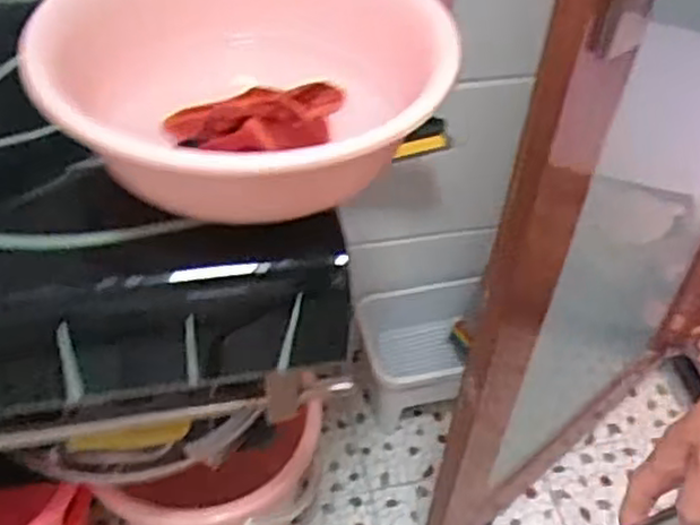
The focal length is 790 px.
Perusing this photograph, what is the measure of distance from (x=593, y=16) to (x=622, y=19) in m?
0.02

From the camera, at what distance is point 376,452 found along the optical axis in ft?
4.50

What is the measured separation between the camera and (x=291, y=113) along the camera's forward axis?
637mm

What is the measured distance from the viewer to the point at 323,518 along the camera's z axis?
1269mm

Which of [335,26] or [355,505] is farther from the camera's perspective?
[355,505]

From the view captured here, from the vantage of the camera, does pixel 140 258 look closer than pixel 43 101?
No

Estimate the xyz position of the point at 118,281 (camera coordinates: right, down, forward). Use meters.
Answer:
(-0.168, 0.014, 0.570)

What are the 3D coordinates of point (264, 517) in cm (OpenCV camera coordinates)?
(-10.7, 31.9, 98.0)

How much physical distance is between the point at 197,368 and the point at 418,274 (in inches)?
30.67

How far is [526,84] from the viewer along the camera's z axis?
1.12 meters

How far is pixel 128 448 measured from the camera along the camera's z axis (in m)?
0.80

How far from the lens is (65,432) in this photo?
72.0 cm

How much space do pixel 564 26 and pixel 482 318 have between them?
1.039ft

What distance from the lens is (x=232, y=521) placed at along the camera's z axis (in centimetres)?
97.5

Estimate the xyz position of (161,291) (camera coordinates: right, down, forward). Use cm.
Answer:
(-14.0, 2.1, 58.4)

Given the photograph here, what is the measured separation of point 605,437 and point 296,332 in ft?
3.13

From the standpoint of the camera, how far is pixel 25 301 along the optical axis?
0.56m

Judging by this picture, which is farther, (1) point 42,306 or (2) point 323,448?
(2) point 323,448

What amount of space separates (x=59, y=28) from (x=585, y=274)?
3.894 ft

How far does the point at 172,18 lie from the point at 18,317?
0.29 meters

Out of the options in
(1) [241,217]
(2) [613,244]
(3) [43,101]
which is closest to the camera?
(3) [43,101]

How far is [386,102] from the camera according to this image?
714mm

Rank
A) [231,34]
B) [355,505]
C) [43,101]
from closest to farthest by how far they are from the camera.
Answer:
[43,101] → [231,34] → [355,505]
